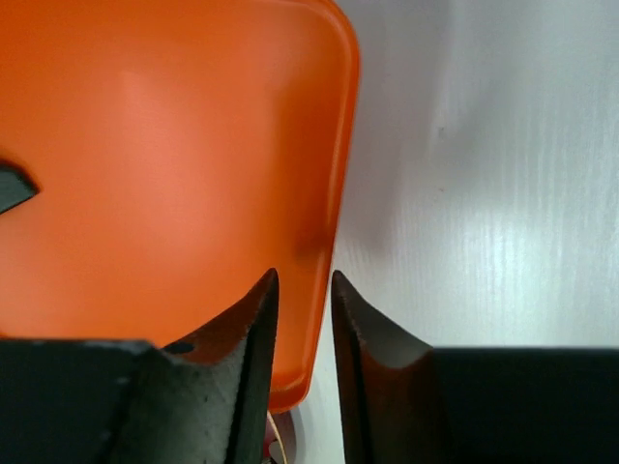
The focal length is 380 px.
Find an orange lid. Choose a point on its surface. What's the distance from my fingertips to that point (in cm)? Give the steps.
Where the fingertips would meet: at (303, 277), depth ≈ 14.9 cm
Orange lid: at (177, 130), depth ≈ 17.0 cm
Ahead = object depth - fingertip depth = 17.0 - 14.9 = 2.1 cm
Right of the fingertips ≈ -5.7 cm
Down from the fingertips ≈ -6.4 cm
Distance = sqrt(ahead^2 + right^2 + down^2) = sqrt(2.1^2 + (-5.7)^2 + (-6.4)^2) = 8.8 cm
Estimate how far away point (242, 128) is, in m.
0.17
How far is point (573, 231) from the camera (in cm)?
17.1
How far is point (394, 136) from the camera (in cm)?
19.9
